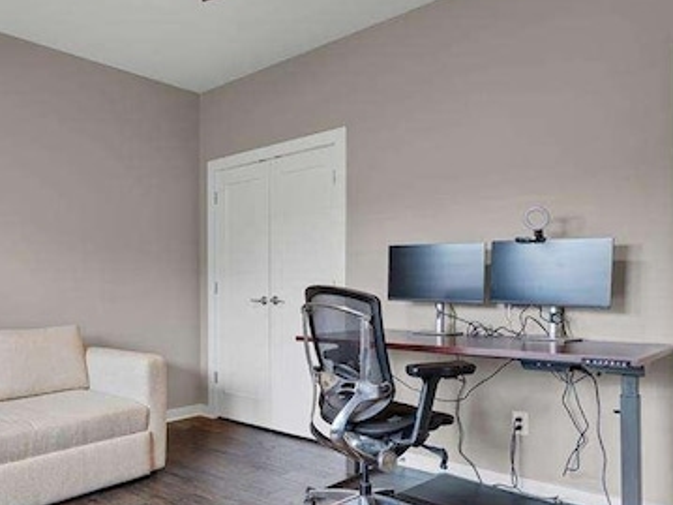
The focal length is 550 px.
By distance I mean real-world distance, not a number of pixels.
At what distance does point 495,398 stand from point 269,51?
110 inches

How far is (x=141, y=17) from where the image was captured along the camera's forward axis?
3.44 metres

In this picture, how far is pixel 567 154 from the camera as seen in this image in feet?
10.0

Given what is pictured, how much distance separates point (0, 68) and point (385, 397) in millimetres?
3244

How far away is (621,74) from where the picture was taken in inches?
115

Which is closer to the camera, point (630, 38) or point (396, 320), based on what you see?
point (630, 38)

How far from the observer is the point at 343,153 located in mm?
3882

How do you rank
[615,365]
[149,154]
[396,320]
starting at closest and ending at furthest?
[615,365] → [396,320] → [149,154]

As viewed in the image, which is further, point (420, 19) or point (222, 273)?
point (222, 273)

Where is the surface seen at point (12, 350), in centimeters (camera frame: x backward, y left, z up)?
(-306, 196, -59)

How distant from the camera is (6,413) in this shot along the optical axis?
2630 mm

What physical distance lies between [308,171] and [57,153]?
1804mm

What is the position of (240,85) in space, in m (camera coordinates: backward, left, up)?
(-4.54, 0.80, 1.35)

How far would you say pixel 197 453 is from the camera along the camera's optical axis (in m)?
3.55

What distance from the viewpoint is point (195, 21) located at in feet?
11.6

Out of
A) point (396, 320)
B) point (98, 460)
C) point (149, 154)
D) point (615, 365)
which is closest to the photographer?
point (615, 365)

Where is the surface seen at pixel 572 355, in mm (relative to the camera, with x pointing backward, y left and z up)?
(-2299, -903, -411)

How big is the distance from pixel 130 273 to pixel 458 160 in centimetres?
253

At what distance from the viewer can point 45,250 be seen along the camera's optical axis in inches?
143

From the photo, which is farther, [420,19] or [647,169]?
[420,19]

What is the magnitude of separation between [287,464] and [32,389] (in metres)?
1.64

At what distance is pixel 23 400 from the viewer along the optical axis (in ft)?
9.59

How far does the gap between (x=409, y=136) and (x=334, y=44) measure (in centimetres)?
94
